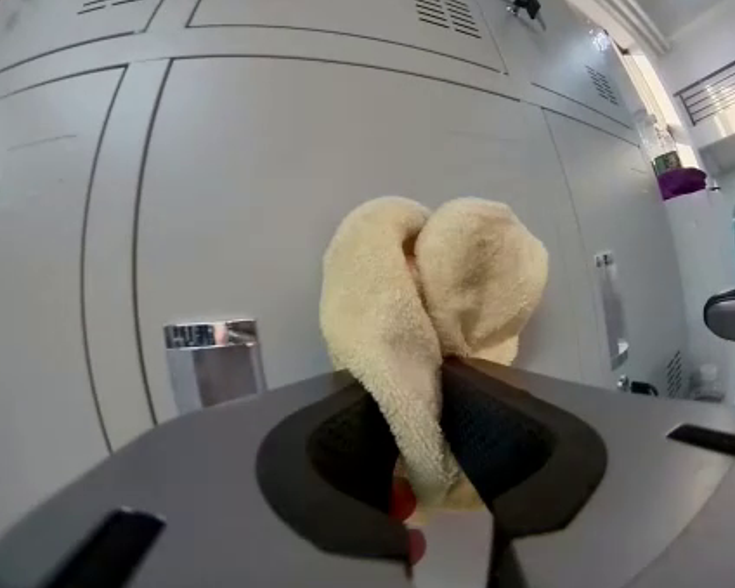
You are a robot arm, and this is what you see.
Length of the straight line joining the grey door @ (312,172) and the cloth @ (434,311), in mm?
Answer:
about 88 mm
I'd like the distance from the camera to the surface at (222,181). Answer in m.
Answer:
about 0.111 m
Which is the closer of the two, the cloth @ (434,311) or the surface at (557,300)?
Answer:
the cloth @ (434,311)
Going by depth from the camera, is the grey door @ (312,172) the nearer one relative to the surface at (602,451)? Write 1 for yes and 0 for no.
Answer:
0
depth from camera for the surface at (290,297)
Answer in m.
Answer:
about 0.119 m
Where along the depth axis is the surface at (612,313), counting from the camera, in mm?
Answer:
about 175 mm
